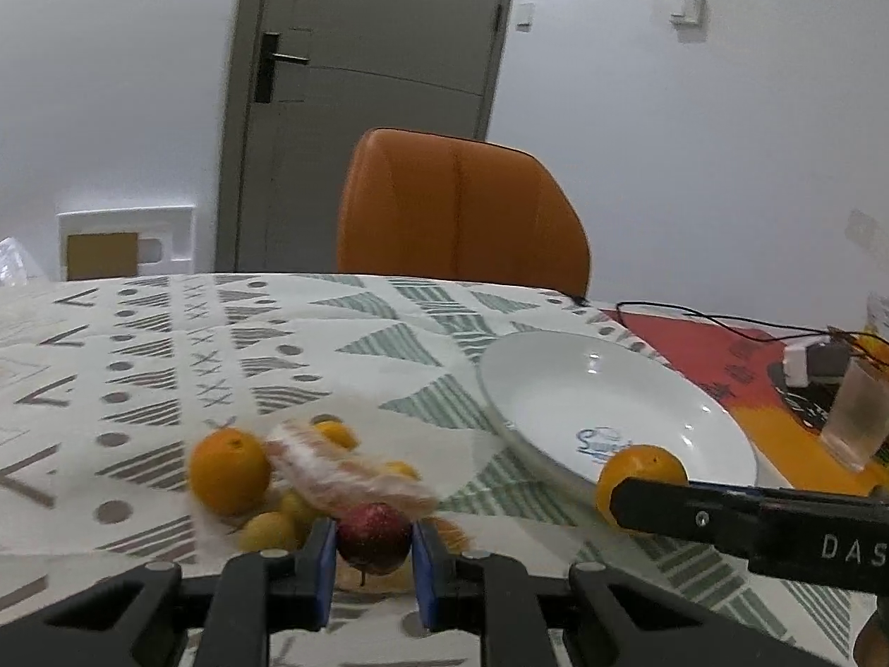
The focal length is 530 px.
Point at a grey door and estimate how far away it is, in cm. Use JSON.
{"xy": [360, 90], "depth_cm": 147.1}
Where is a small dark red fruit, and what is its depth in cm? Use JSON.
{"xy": [373, 536], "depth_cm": 13.8}
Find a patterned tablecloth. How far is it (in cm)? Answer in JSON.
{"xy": [29, 387], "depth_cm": 29.9}
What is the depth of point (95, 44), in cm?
113.2
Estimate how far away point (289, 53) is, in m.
1.340
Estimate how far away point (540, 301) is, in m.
0.579
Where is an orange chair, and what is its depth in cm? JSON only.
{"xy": [458, 217], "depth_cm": 83.7}
